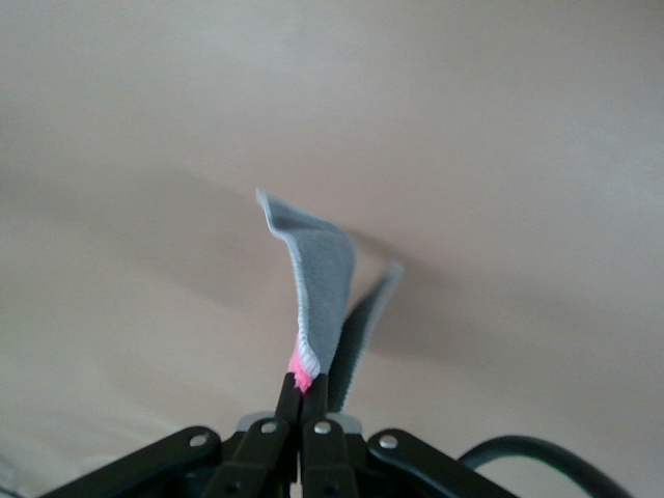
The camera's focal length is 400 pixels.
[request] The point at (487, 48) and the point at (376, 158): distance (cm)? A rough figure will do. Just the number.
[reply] 17
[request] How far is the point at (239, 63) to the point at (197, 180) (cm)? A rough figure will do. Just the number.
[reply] 15
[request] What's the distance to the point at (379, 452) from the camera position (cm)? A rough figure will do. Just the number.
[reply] 11
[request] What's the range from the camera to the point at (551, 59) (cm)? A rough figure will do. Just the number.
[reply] 44
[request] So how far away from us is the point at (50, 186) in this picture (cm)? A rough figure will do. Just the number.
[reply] 53
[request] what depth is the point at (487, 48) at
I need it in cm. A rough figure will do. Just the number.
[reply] 45
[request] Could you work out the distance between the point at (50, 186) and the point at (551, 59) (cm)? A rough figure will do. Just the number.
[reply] 64
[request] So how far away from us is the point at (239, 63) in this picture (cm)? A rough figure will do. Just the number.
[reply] 47
